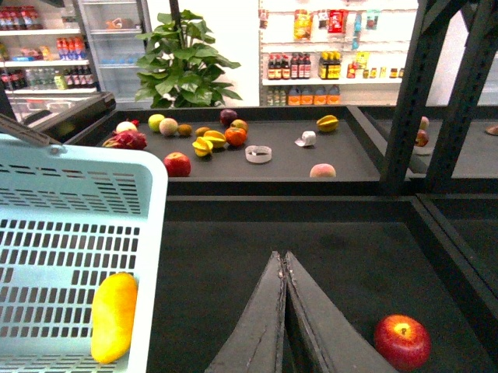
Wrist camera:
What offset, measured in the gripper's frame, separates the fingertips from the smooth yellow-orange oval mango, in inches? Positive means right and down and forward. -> (-7.4, +10.2, +8.0)
